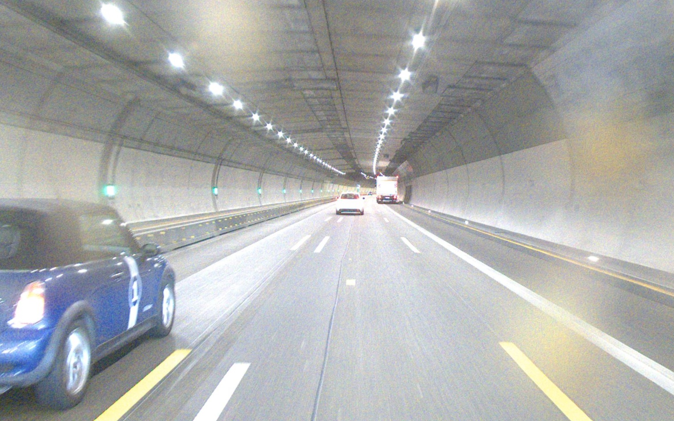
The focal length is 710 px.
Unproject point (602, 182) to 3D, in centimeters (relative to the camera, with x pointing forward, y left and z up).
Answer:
(1787, -680, 69)

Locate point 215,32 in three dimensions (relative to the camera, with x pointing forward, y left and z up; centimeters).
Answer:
(1740, 297, 415)

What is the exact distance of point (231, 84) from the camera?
25.3 meters

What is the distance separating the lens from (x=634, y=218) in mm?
15558

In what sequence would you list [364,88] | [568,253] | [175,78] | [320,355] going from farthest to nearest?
[364,88] > [175,78] > [568,253] > [320,355]

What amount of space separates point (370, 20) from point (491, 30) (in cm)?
287

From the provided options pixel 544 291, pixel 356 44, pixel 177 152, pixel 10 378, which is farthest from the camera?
pixel 177 152

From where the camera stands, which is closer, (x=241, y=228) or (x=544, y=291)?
(x=544, y=291)

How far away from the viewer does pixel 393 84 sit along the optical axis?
25.5 metres

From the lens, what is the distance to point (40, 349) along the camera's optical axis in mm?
4559

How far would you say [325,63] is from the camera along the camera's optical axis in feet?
72.0

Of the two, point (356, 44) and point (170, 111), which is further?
point (170, 111)

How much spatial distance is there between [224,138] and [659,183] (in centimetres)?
3348

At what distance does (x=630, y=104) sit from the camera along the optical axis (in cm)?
1520

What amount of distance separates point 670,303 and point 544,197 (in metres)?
13.8

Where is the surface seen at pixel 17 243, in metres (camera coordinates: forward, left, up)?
(4.76, 2.08, -0.20)

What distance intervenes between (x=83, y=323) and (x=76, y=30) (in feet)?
42.0

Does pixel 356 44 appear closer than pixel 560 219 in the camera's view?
Yes

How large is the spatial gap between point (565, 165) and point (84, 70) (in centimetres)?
1440

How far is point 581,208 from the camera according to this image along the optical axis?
19.4m

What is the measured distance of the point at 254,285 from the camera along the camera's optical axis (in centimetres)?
1166

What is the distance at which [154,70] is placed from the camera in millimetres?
21891

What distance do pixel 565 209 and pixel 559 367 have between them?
607 inches
